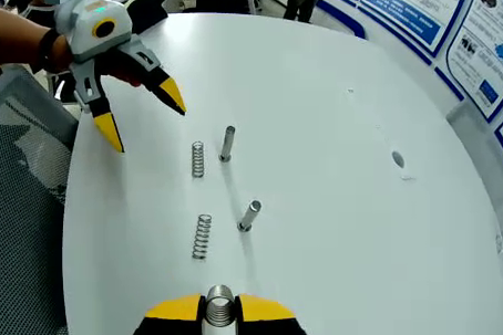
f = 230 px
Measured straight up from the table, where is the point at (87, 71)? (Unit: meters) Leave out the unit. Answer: 0.126
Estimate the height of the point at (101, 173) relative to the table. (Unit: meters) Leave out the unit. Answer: 0.000
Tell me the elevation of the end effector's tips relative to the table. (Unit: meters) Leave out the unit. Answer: 0.121
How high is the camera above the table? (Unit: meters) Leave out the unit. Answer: 0.260
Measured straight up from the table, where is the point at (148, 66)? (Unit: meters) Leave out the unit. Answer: 0.115
